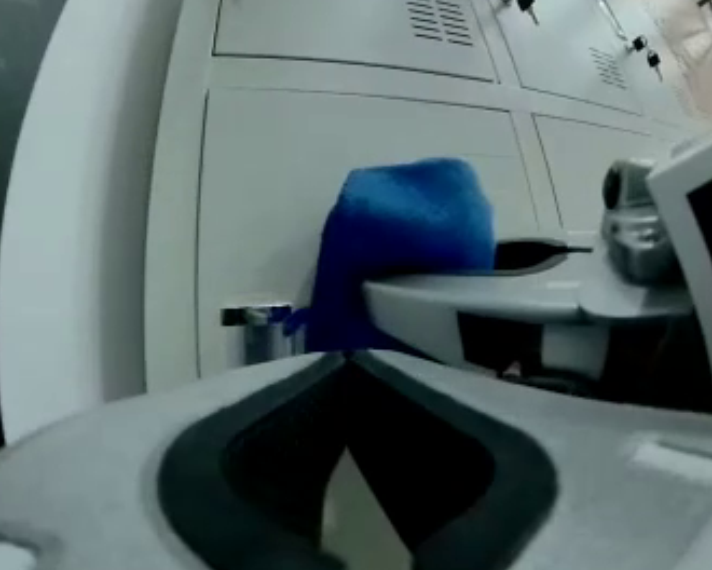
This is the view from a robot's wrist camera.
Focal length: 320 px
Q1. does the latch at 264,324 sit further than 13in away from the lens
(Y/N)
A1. N

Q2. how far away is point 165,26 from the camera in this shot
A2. 7.6in

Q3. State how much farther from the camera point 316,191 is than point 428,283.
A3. 2.9in

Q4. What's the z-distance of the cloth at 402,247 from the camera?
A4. 5.6in

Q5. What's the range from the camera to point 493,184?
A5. 9.5in

